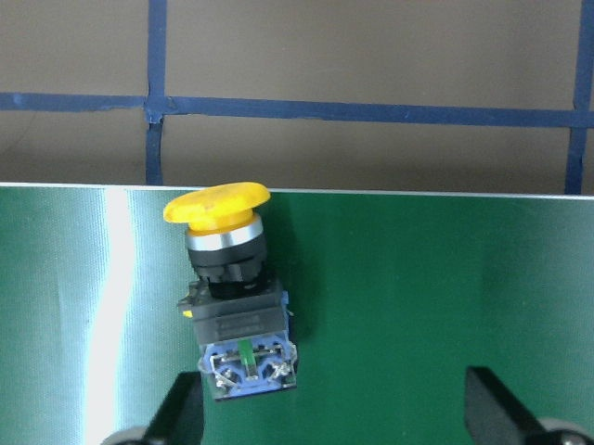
Prompt: What's the range from the camera to the spot at pixel column 22, row 163?
[A] 248 mm
[B] 70 mm
[C] 132 mm
Response: [A] 248 mm

Prompt: What's the range from the camera to the spot at pixel column 336, row 334?
[A] 189 mm
[B] 120 mm
Response: [A] 189 mm

Prompt: What's the range from the camera to the spot at pixel column 196, row 76?
[A] 120 mm
[B] 244 mm
Response: [B] 244 mm

Prompt: What's the range from the camera to the spot at pixel column 246, row 31?
[A] 475 mm
[B] 242 mm
[C] 339 mm
Response: [B] 242 mm

Prompt: What's the range from the camera to the spot at pixel column 565, row 31?
[A] 244 mm
[B] 361 mm
[C] 165 mm
Response: [A] 244 mm

Prompt: What's the range from the camera to the spot at pixel column 479, row 254?
[A] 293 mm
[B] 186 mm
[C] 75 mm
[D] 118 mm
Response: [B] 186 mm

